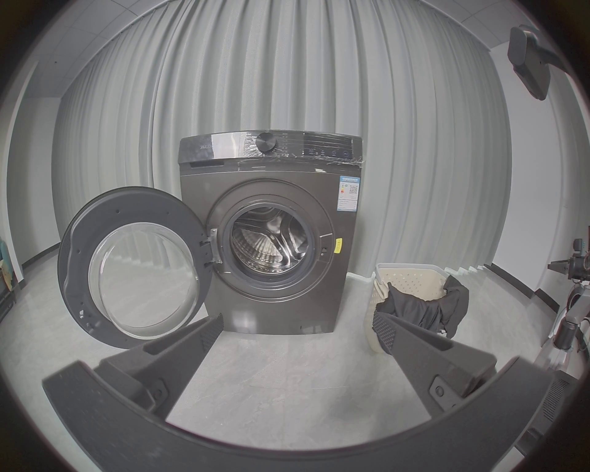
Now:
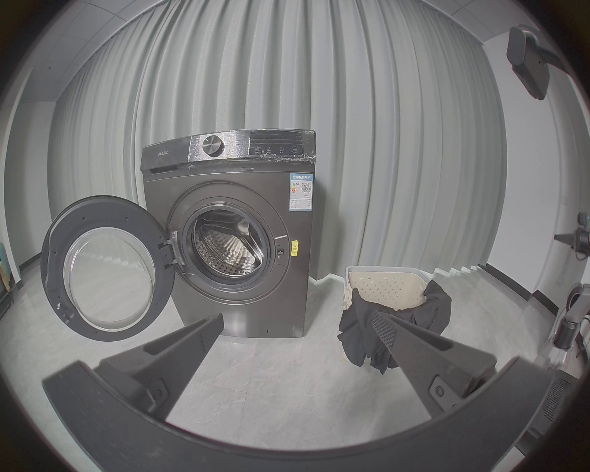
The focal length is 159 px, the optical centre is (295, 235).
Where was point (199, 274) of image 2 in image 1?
[236, 272]
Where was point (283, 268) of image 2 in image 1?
[325, 265]
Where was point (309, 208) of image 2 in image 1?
[354, 209]
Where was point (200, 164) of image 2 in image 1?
[250, 160]
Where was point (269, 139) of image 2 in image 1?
[321, 142]
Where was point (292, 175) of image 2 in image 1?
[342, 177]
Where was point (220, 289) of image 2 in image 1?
[258, 287]
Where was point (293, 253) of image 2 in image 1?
[336, 251]
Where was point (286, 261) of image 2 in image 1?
[329, 258]
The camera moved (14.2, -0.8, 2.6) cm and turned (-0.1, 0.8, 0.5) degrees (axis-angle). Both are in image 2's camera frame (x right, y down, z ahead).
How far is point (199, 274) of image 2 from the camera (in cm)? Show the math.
In image 1: (236, 272)
Lens distortion: too large to triangulate
Estimated depth ≈ 54.2 cm
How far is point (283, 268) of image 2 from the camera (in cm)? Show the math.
In image 1: (325, 265)
Lens distortion: small
Corrected for the turn = (325, 265) rotated by (0.1, -0.8, -0.5) degrees = (323, 264)
Shift in x = 323 - 283 = 40 px
Pixels from centre = 323 - 295 = 28 px
Depth = (focal length × move right - pixels from centre × move ahead) / shift = (159 × 14.2 - 28 × 2.6) / 40 = (2257.8 - 72.8) / 40 = 2185 / 40 = 54.6 cm
